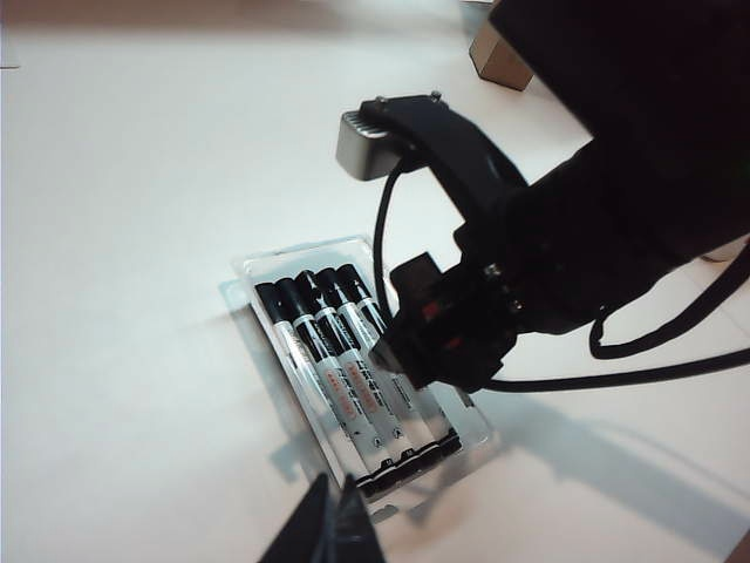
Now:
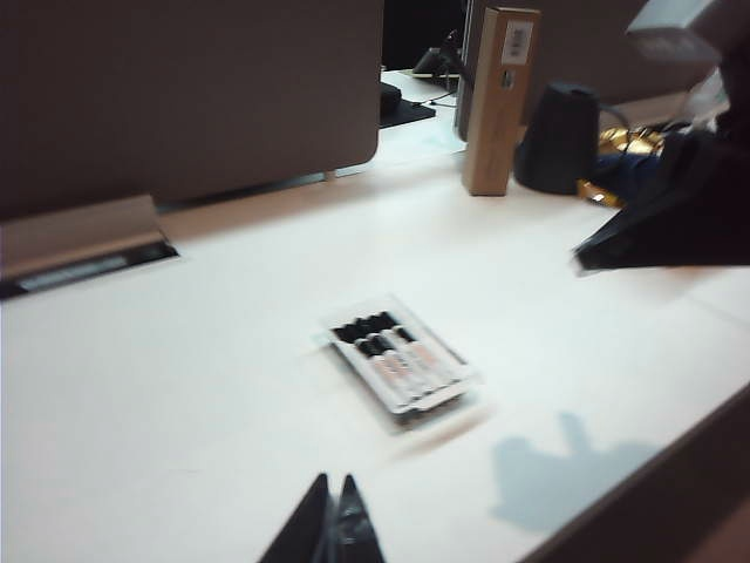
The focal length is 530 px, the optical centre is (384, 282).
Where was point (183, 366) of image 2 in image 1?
out of view
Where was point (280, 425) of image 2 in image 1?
[132, 484]
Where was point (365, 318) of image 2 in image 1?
[315, 272]
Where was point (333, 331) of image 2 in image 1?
[257, 289]
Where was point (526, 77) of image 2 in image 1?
out of view
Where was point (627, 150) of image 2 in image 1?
hidden
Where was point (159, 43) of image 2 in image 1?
out of view
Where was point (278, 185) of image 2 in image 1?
out of view
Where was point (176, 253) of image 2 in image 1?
out of view
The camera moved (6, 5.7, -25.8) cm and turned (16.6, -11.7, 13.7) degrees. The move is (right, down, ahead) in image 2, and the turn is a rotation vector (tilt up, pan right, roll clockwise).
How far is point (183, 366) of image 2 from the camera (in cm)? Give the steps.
Match in image 1: out of view, so can't triangulate
Estimated depth: about 55.1 cm
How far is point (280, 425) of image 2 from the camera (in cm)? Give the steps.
Match in image 1: (132, 484)
Lens distortion: small
Without the rotation = (132, 484) rotated by (-16.6, 11.7, -13.7) degrees = (300, 715)
Parallax in y = 715 - 425 = 290 px
Pixels from centre = 715 - 282 = 433 px
Depth = (focal length * move down - pixels from centre * move ahead) / parallax = (530 * 5.7 - 433 * (-25.8)) / 290 = (3021 - (-11171.4)) / 290 = 14192.4 / 290 = 48.9 cm
